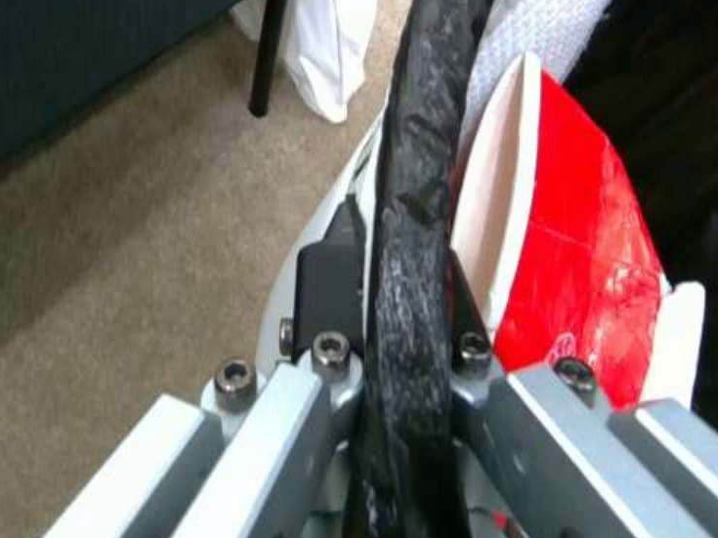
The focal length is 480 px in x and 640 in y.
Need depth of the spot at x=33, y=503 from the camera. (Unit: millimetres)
371 millimetres
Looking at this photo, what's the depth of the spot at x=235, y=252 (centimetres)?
53.0 centimetres
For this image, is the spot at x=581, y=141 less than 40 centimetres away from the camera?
yep
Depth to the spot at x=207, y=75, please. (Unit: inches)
24.3 inches
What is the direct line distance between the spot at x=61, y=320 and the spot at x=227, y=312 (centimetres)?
15.7 centimetres
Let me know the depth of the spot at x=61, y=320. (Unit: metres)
0.432 metres
